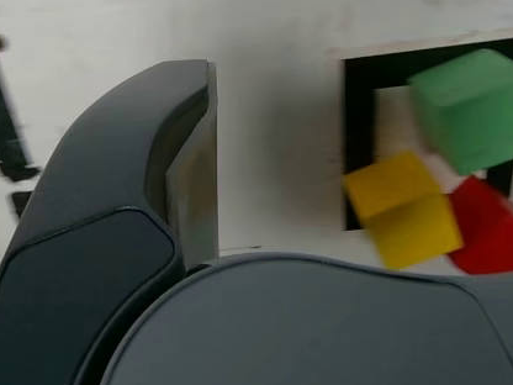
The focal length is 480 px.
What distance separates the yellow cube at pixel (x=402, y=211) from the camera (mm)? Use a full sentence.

From the lens, the yellow cube at pixel (x=402, y=211) is about 233 millimetres away.

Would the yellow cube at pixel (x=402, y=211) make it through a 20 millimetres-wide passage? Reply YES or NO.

NO.

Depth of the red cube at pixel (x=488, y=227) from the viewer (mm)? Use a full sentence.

Looking through the camera, the red cube at pixel (x=488, y=227) is about 238 millimetres away.

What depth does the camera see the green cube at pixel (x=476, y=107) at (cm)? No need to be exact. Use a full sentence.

Along the camera's viewing axis, the green cube at pixel (x=476, y=107) is 21 centimetres out.

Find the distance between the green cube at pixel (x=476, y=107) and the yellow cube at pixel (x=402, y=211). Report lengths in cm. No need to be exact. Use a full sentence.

The straight-line distance between the green cube at pixel (x=476, y=107) and the yellow cube at pixel (x=402, y=211) is 6 centimetres.

